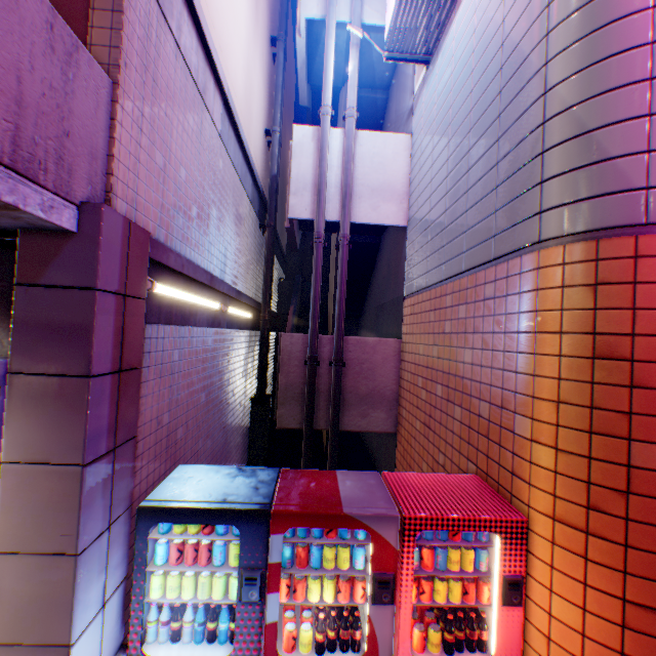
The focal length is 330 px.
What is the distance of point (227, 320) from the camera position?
593 centimetres

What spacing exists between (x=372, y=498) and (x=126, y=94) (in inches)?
158

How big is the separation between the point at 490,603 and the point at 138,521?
321cm

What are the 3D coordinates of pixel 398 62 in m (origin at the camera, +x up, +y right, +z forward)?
(5.17, 1.37, 6.38)

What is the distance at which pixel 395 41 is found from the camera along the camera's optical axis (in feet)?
19.8

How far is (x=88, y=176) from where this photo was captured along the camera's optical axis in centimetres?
228

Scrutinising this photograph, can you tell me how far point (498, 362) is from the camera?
3484mm

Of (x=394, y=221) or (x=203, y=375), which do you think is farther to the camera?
(x=394, y=221)

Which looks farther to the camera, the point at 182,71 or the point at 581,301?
the point at 182,71

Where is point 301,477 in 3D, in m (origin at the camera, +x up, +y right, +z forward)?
(-1.58, -0.28, 3.46)

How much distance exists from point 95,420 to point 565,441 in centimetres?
359

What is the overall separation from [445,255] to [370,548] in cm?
404

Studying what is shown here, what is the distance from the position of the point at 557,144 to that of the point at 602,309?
59.4 inches

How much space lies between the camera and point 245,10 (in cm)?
609

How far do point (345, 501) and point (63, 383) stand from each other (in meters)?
2.42

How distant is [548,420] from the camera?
2811 mm

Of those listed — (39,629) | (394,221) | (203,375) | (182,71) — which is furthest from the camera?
(394,221)

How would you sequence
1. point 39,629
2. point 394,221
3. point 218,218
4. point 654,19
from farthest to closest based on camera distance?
1. point 394,221
2. point 218,218
3. point 654,19
4. point 39,629

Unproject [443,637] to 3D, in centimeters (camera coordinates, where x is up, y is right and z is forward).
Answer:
(-280, 105, 297)

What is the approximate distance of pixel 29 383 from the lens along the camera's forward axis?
7.14ft

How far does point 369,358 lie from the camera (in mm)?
7262

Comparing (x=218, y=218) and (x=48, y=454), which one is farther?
(x=218, y=218)

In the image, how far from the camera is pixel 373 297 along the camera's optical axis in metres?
11.0
